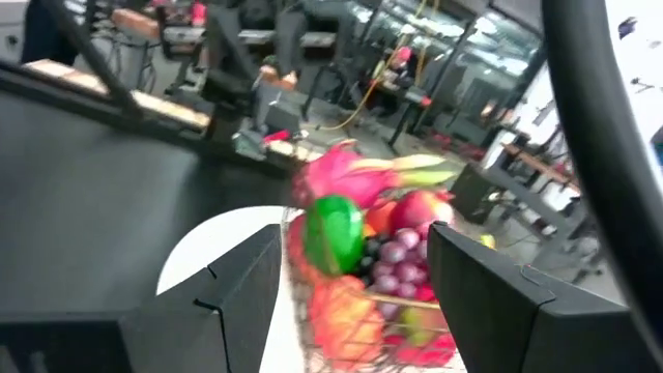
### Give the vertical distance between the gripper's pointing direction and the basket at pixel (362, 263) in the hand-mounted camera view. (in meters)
down 0.140 meters

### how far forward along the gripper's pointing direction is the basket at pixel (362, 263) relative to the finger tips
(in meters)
roughly 0.195 meters

